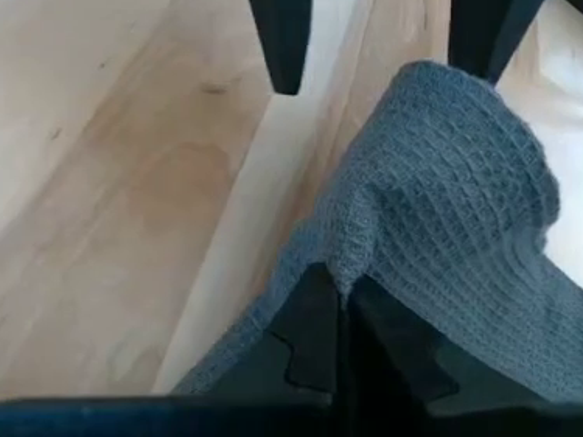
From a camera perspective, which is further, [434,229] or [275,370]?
[434,229]

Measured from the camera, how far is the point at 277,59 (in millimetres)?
123

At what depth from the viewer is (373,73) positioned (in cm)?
20.4

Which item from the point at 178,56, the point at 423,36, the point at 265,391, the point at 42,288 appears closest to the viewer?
the point at 265,391

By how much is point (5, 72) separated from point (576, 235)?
23.5 cm

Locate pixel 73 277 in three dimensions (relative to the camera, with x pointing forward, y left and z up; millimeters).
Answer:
(121, 52, -14)

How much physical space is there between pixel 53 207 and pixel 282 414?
0.355 ft

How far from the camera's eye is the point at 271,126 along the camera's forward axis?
16.8cm

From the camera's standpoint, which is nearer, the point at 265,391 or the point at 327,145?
the point at 265,391

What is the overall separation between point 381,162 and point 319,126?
5.5 cm

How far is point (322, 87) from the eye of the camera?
0.186 metres

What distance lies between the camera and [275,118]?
0.170 meters

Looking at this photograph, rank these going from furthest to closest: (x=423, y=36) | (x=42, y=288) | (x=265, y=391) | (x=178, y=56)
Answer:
(x=423, y=36), (x=178, y=56), (x=42, y=288), (x=265, y=391)

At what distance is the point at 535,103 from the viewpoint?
258mm

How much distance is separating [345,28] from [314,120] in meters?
0.054

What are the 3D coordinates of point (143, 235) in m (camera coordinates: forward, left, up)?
(0.133, 0.039, -0.004)

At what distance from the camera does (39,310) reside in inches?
4.52

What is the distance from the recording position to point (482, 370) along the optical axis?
65 mm

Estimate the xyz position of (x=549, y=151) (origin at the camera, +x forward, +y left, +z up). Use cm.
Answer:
(24.7, -12.8, 3.3)

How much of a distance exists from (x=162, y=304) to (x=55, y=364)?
1.10 inches

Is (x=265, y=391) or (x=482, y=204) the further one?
(x=482, y=204)

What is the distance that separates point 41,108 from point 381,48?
0.140 m

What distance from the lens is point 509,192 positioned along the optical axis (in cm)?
14.1
